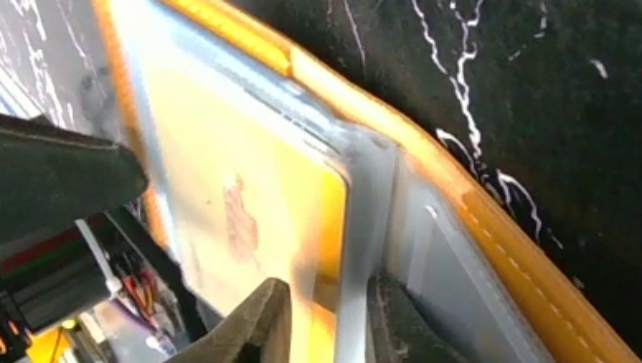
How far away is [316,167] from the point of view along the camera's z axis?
0.13 metres

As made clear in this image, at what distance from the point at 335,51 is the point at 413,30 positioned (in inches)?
0.91

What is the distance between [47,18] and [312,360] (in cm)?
20.8

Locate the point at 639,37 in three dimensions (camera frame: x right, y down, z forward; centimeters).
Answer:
(3.4, -1.6, 7.6)

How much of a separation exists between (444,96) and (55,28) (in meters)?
0.24

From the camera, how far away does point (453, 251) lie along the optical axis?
10.9 centimetres

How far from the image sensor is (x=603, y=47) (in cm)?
8.0

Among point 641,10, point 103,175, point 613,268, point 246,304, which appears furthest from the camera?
point 103,175

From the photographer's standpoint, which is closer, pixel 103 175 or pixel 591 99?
pixel 591 99

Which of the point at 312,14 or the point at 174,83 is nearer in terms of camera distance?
the point at 312,14

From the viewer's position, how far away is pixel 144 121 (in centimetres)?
17.5

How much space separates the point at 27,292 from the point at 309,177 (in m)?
0.28

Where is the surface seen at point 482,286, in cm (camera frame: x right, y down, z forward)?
(2.4, 1.5, 10.4)

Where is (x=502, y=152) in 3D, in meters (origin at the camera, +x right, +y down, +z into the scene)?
(0.026, -0.004, 0.103)

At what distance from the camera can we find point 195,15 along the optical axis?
0.473ft

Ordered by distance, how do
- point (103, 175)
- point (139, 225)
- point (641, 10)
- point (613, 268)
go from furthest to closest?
point (139, 225) > point (103, 175) > point (613, 268) > point (641, 10)

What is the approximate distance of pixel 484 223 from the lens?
0.10 metres

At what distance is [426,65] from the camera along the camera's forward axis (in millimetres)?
109

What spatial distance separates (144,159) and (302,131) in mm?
74

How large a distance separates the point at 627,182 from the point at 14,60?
0.41 meters

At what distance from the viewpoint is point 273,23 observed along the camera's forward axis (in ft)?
0.47

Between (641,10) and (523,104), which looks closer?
(641,10)

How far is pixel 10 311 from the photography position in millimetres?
365
